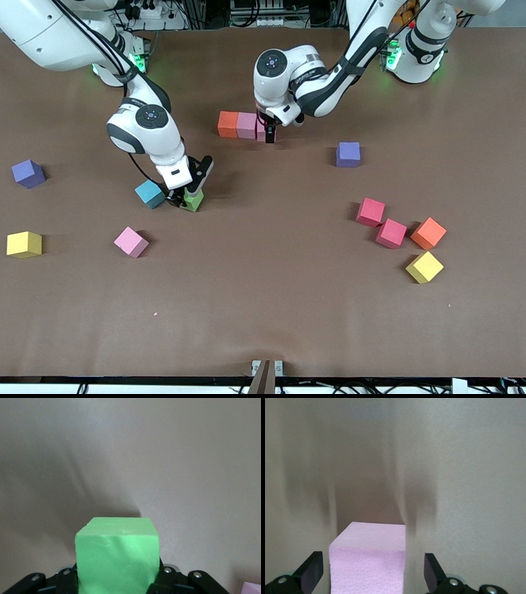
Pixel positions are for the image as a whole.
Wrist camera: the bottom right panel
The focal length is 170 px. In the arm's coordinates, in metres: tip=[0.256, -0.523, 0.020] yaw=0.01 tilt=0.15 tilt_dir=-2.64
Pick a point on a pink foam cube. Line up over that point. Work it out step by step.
Pink foam cube: pixel (367, 561)
Going straight down, the gripper lands at: (374, 561)
Error right in the image ≈ 0.003 m
Error up in the image ≈ 0.022 m
Image right, in the arm's axes = (cos(yaw), sin(yaw)) = (cos(0.01), sin(0.01)) = (1.000, 0.010)
Image up, in the arm's axes = (-sin(yaw), cos(yaw)) = (-0.010, 1.000)
Move = error right * image right + error up * image up = 0.003 * (1.000, 0.010) + 0.022 * (-0.010, 1.000) = (0.003, 0.022) m
Target = tip + move = (0.256, -0.523) + (0.003, 0.022) = (0.259, -0.501) m
Length of the move = sqrt(0.003^2 + 0.022^2) = 0.022 m
Lined up before the move (within 0.02 m)? 0.022 >= 0.02, so no
